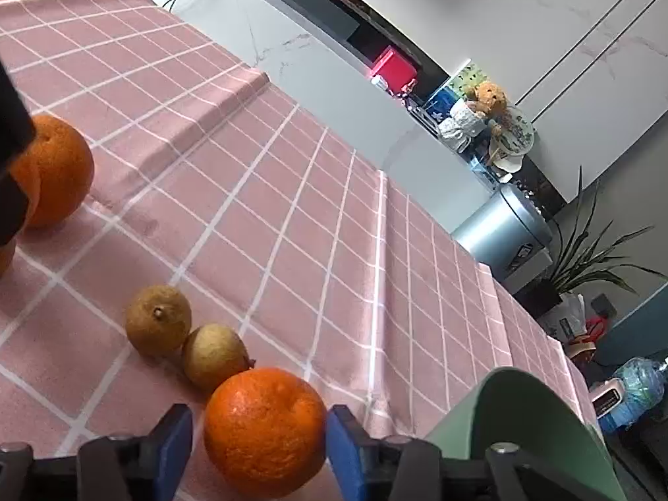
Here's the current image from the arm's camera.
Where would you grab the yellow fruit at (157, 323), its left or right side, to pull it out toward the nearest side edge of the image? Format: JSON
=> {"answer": "left"}
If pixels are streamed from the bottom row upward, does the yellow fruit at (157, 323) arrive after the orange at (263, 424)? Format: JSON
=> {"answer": "yes"}
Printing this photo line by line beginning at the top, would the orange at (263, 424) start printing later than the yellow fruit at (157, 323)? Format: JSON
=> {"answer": "yes"}
